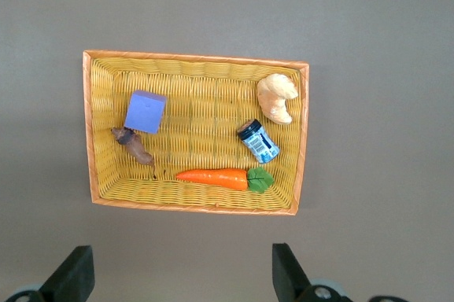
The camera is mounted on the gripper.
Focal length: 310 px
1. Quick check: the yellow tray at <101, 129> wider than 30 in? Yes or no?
No.
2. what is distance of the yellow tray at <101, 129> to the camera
56.2 cm.
